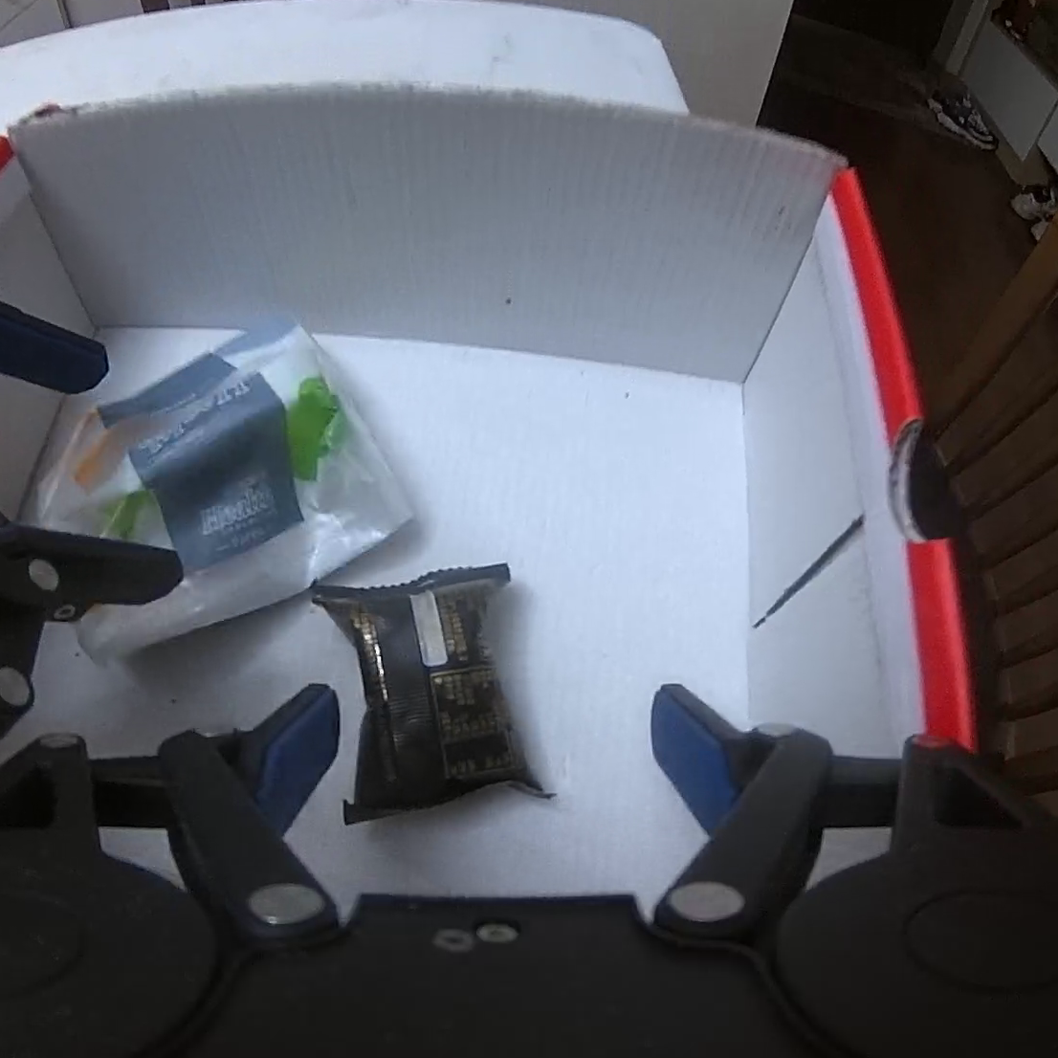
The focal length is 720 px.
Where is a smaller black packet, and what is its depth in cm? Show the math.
Location: (434, 683)
Endpoints: (412, 581), (445, 801)
Span in the image = sqrt((445 - 412)**2 + (801 - 581)**2) = 222 px
True span ~ 6.0 cm
Distance = focal length * true span / span in the image = 720 * 6.0 / 222 = 19.5 cm
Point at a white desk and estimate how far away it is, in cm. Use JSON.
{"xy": [343, 33], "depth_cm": 39.5}
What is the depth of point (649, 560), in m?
0.229
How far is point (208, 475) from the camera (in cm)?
18.8
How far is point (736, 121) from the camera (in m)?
1.092
